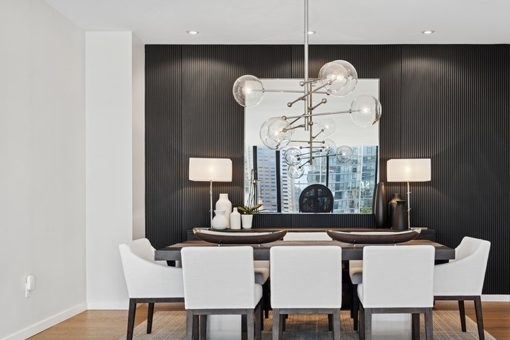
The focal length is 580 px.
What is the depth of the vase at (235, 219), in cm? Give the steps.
Edge pixels: (235, 207), (235, 229)
Real size ≈ 23.5 cm
Size in the image = 229 − 207 = 22 px
Distance from the camera = focal length × real size ÷ size in the image = 580 × 23.5 ÷ 22 = 619.5 cm
